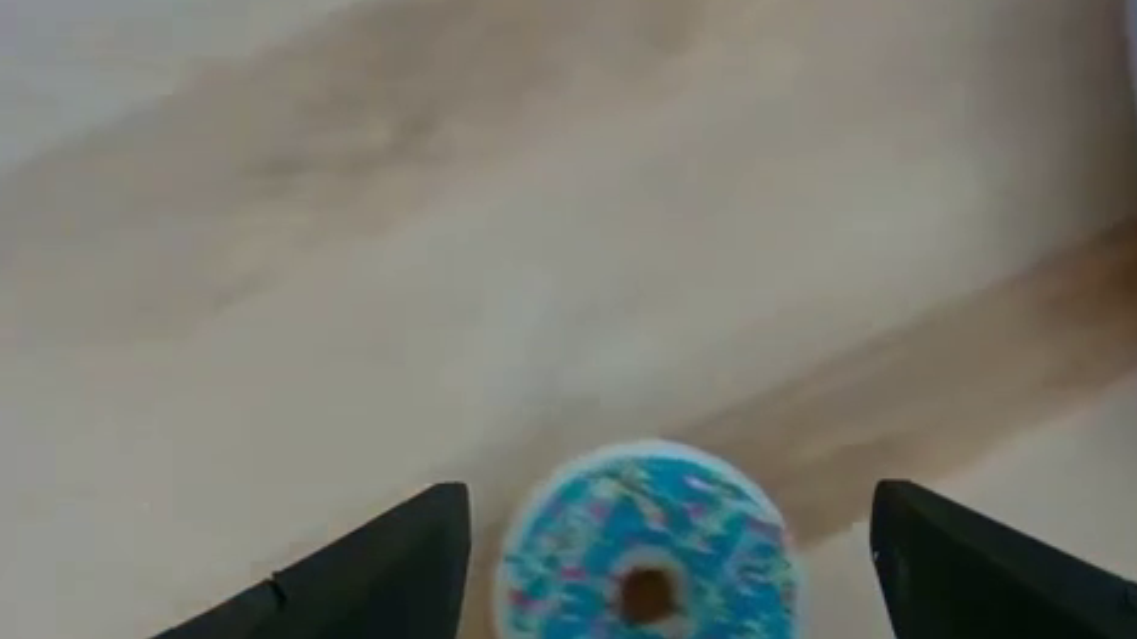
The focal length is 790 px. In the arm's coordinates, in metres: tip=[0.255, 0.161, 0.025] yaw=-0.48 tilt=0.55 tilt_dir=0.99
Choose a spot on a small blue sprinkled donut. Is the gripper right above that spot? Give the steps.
Small blue sprinkled donut: pixel (649, 596)
Where the gripper would land: (678, 522)
Offset right in the picture ≈ -0.004 m
Offset up in the picture ≈ -0.009 m
Picture right, in the arm's axes = (cos(yaw), sin(yaw)) = (cos(-0.48), sin(-0.48)) = (0.887, -0.462)
Picture up, in the arm's axes = (-sin(yaw), cos(yaw)) = (0.462, 0.887)
Move = offset right × picture right + offset up × picture up = -0.004 × (0.887, -0.462) + (-0.009) × (0.462, 0.887) = (-0.008, -0.006) m
Goal = tip + move = (0.255, 0.161) + (-0.008, -0.006) = (0.247, 0.155) m
Distance to move = √((-0.008)² + (-0.006)²) = 0.010 m
Lined up (within 0.02 m)? 0.010 < 0.02, so yes
